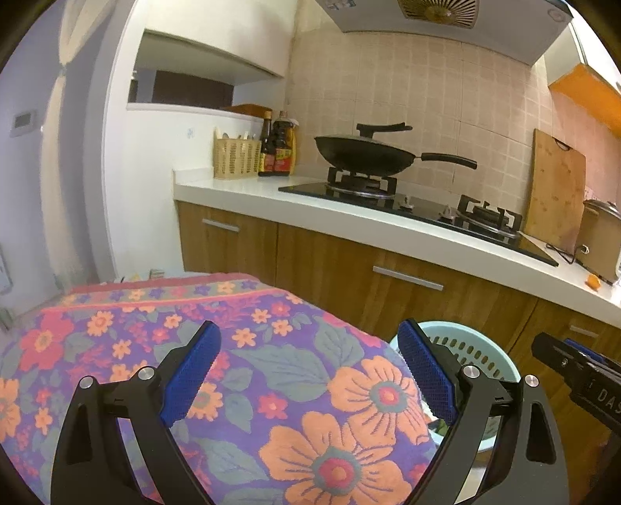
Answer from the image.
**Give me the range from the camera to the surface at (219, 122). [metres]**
0.725m

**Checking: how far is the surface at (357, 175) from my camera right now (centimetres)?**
70.3cm

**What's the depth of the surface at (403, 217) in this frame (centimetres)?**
46.7cm

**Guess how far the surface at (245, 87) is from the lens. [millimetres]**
1043mm

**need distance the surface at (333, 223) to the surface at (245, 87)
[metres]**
1.095m

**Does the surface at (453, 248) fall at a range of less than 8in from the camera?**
no

